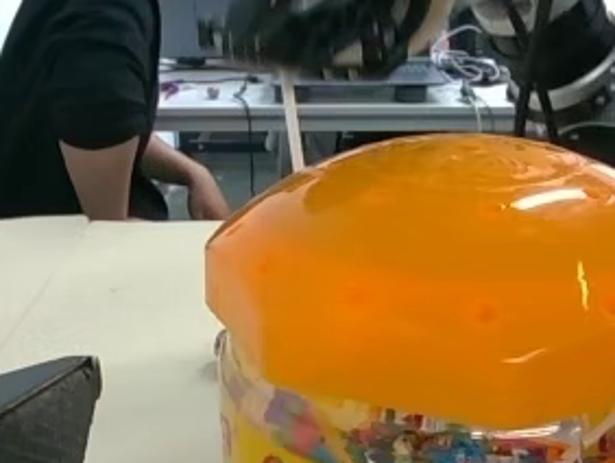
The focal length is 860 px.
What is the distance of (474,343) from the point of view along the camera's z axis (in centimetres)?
17.1

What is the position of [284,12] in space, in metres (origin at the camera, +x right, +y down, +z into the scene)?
(-0.007, -0.069, 0.285)

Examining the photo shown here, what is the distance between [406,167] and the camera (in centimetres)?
21.9

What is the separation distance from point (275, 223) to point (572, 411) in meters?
0.083

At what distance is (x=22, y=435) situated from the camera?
0.078 metres

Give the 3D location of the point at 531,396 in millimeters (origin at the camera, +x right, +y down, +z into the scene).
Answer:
(44, 33, 170)

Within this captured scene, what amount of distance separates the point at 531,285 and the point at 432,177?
0.145 feet

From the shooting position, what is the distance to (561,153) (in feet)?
0.742

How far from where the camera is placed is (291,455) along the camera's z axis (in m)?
0.191

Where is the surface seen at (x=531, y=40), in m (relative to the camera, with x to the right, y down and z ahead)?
(0.101, -0.086, 0.402)

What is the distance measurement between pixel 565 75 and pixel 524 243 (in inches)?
11.57

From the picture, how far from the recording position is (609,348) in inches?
6.72

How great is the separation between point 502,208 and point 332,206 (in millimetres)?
40

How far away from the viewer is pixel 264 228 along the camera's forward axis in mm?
216

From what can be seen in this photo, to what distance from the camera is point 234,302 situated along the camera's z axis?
210 mm

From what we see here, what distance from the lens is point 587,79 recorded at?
1.493 ft

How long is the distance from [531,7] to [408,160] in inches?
8.69
